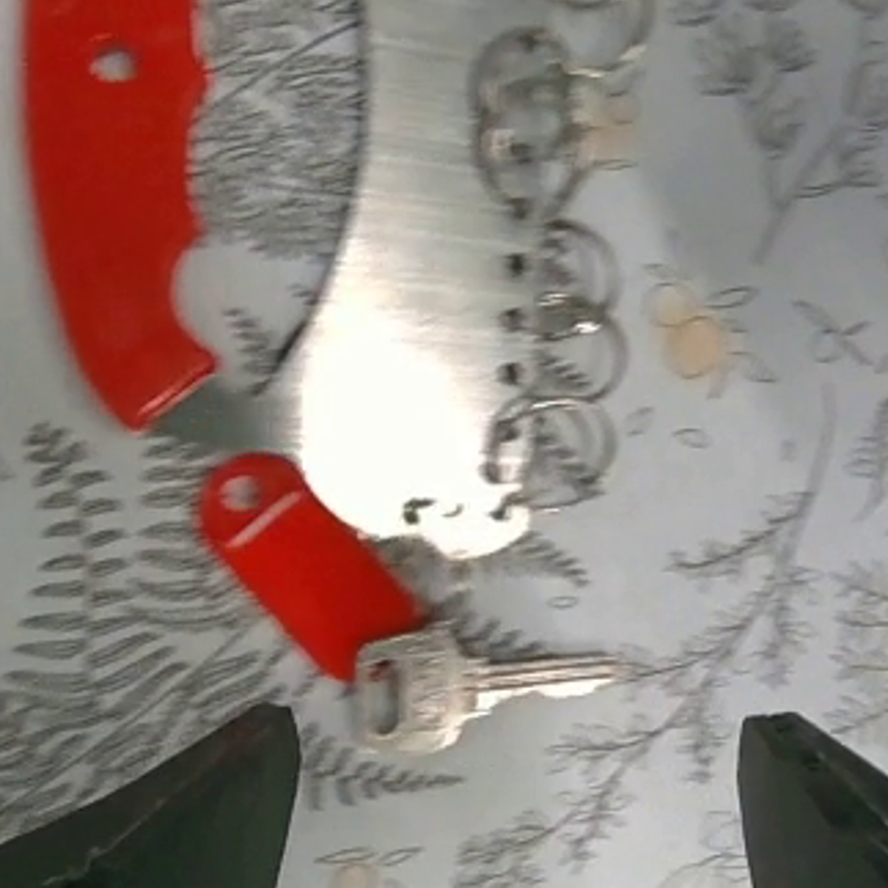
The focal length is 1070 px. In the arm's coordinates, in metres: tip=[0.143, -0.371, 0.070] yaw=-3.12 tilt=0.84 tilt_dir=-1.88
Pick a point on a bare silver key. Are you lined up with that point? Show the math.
Bare silver key: pixel (427, 688)
Spot straight below the gripper: (411, 672)
Gap right in the picture ≈ 0.004 m
Gap up in the picture ≈ -0.003 m
Picture right, in the arm's axes = (cos(yaw), sin(yaw)) = (cos(-3.12), sin(-3.12)) = (-1.000, -0.022)
Picture up, in the arm's axes = (-sin(yaw), cos(yaw)) = (0.022, -1.000)
Move = gap right × picture right + gap up × picture up = 0.004 × (-1.000, -0.022) + (-0.003) × (0.022, -1.000) = (-0.004, 0.003) m
Goal = tip + move = (0.143, -0.371) + (-0.004, 0.003) = (0.139, -0.368) m
Length of the move = √((-0.004)² + 0.003²) = 0.005 m
Lined up (within 0.02 m)? 0.005 < 0.02, so yes
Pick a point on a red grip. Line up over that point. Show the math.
Red grip: pixel (303, 564)
Spot straight below the gripper: (411, 672)
Gap right in the picture ≈ -0.020 m
Gap up in the picture ≈ 0.021 m
Picture right, in the arm's axes = (cos(yaw), sin(yaw)) = (cos(-3.12), sin(-3.12)) = (-1.000, -0.022)
Picture up, in the arm's axes = (-sin(yaw), cos(yaw)) = (0.022, -1.000)
Move = gap right × picture right + gap up × picture up = -0.020 × (-1.000, -0.022) + 0.021 × (0.022, -1.000) = (0.020, -0.021) m
Goal = tip + move = (0.143, -0.371) + (0.020, -0.021) = (0.163, -0.392) m
Length of the move = √(0.020² + (-0.021)²) = 0.029 m
Lined up before the move (within 0.02 m)? 0.029 ≥ 0.02, so no
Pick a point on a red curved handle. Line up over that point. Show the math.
Red curved handle: pixel (114, 70)
Spot straight below the gripper: (411, 672)
Gap right in the picture ≈ -0.050 m
Gap up in the picture ≈ 0.105 m
Picture right, in the arm's axes = (cos(yaw), sin(yaw)) = (cos(-3.12), sin(-3.12)) = (-1.000, -0.022)
Picture up, in the arm's axes = (-sin(yaw), cos(yaw)) = (0.022, -1.000)
Move = gap right × picture right + gap up × picture up = -0.050 × (-1.000, -0.022) + 0.105 × (0.022, -1.000) = (0.052, -0.104) m
Goal = tip + move = (0.143, -0.371) + (0.052, -0.104) = (0.195, -0.475) m
Length of the move = √(0.052² + (-0.104)²) = 0.116 m
Lined up before the move (within 0.02 m)? 0.116 ≥ 0.02, so no
